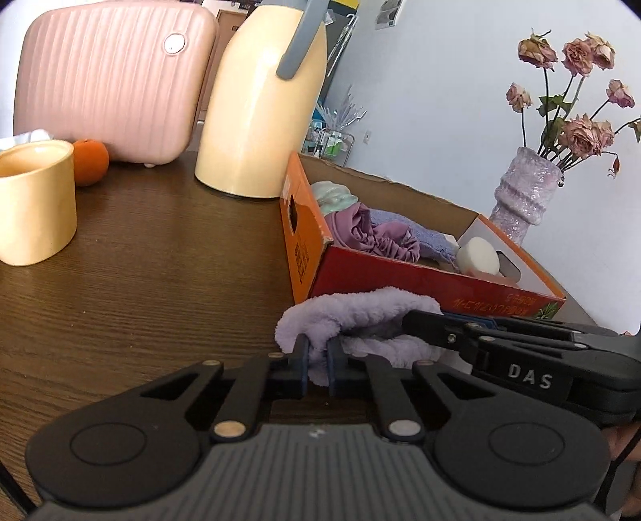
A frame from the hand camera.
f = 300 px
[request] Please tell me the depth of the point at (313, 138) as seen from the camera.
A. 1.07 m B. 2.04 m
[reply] B
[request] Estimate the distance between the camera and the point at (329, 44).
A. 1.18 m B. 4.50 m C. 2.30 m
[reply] C
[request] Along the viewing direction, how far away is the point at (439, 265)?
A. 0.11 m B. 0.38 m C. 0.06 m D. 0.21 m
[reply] B
